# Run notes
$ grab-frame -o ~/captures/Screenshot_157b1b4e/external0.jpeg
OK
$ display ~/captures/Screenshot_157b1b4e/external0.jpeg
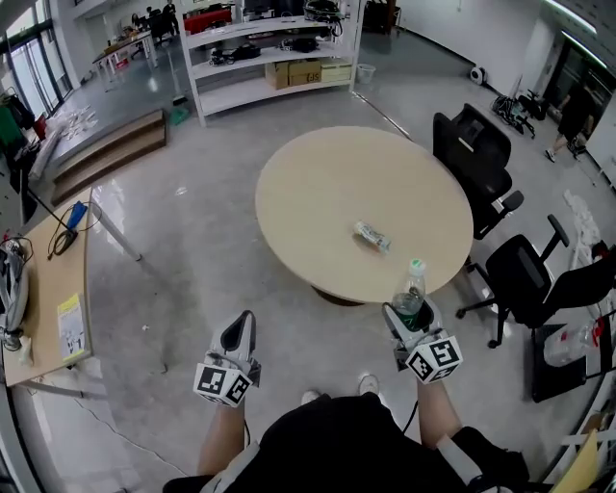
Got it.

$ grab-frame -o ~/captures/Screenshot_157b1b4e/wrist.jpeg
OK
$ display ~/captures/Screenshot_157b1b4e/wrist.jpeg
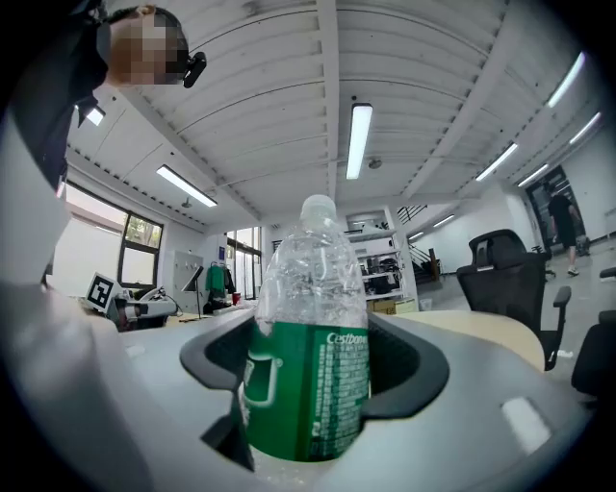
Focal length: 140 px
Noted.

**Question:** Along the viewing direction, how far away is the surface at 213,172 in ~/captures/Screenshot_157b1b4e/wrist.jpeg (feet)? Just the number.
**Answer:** 6.3

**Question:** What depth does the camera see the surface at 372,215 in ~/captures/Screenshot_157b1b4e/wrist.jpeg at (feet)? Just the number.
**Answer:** 20.3

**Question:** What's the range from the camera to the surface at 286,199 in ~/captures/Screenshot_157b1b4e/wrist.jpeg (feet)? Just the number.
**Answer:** 10.2

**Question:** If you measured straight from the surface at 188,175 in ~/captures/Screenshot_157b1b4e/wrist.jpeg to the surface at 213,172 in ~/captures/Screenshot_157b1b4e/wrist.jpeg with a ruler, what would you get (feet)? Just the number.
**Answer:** 1.4

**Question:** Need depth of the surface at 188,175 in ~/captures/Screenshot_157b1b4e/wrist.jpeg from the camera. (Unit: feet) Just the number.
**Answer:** 5.9

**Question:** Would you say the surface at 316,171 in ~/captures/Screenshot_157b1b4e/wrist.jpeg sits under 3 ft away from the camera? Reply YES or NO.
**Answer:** NO.

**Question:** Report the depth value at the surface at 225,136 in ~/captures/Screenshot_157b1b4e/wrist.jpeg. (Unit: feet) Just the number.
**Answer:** 4.6

